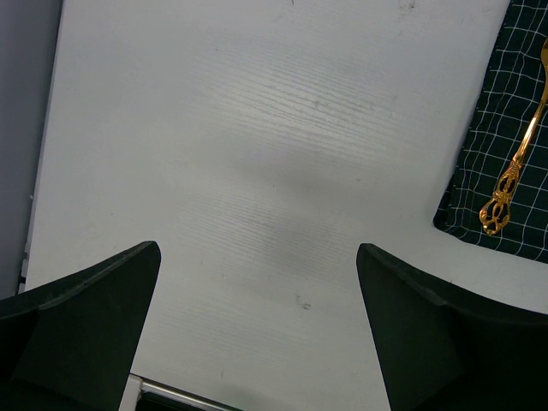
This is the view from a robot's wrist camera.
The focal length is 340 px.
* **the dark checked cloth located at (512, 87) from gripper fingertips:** 25 cm.
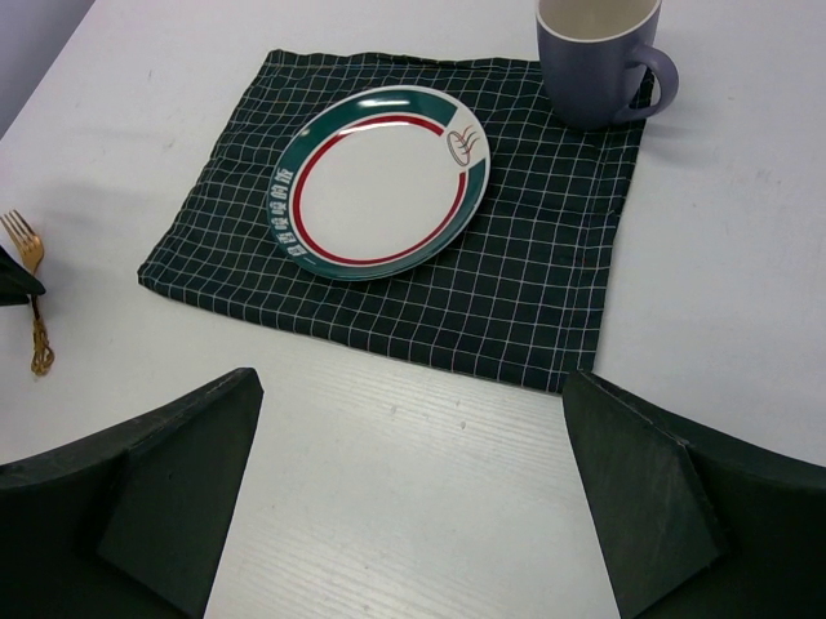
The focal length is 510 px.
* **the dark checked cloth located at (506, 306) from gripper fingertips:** 24 cm.
